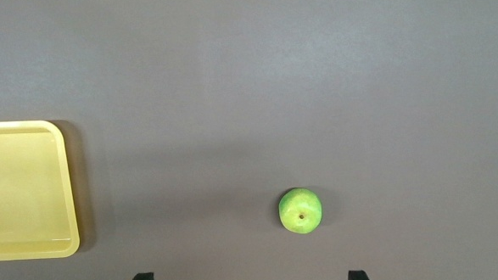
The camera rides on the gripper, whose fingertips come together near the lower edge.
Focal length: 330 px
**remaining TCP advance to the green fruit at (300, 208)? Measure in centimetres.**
41.5 centimetres

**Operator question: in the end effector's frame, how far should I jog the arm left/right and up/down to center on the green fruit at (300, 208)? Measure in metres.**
0.063 metres right, 0.078 metres down

